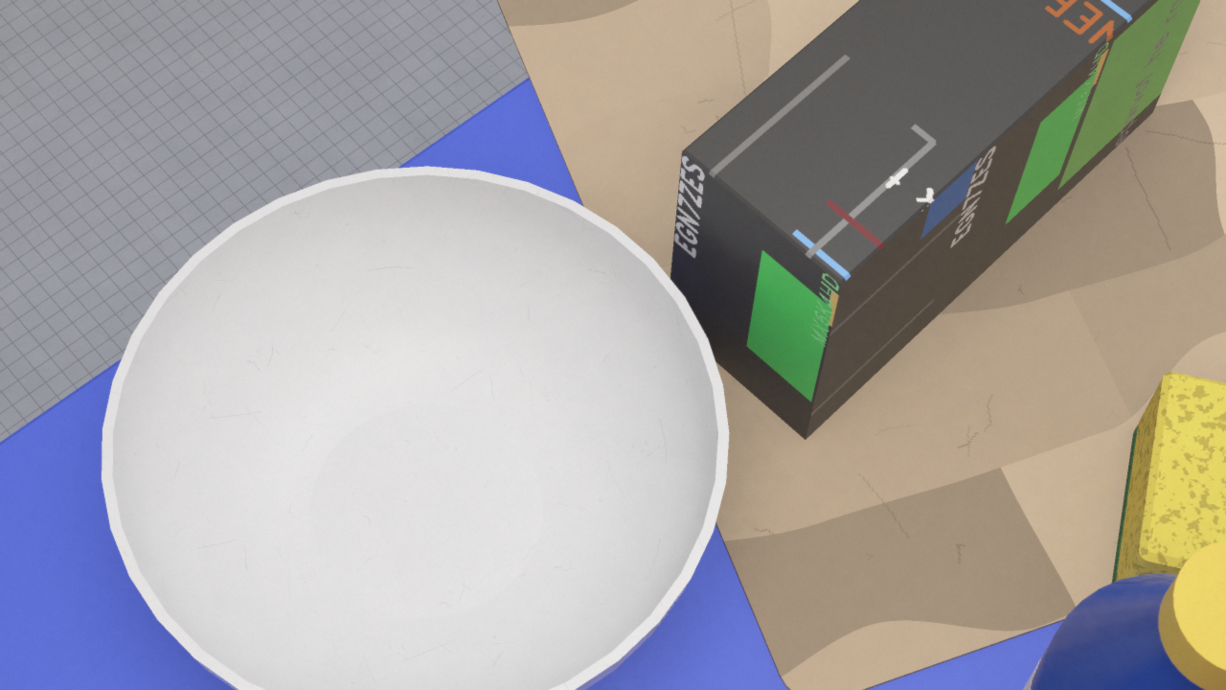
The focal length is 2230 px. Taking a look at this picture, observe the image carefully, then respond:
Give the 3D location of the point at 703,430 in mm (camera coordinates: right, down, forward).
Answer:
(26, 25, 639)

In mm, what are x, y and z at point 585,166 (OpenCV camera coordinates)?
(-9, -58, 729)

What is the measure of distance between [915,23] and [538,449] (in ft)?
0.558

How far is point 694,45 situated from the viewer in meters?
0.753

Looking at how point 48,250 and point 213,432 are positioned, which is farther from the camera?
point 48,250

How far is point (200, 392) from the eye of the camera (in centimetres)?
66.0

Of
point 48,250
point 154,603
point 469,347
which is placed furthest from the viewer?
point 48,250

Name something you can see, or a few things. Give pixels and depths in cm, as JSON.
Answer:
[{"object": "bowl", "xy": [416, 441], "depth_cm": 67.9}]

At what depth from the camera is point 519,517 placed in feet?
2.191

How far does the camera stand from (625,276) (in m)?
0.660

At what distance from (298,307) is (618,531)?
0.392 feet

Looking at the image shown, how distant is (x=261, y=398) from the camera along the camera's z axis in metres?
0.674

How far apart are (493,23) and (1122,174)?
89.7 centimetres

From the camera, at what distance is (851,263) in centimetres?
60.0

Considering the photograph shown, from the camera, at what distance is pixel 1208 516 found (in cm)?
63.1

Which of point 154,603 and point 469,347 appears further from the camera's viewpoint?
point 469,347

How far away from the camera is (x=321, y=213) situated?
0.664 meters

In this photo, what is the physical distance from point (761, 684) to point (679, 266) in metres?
0.126
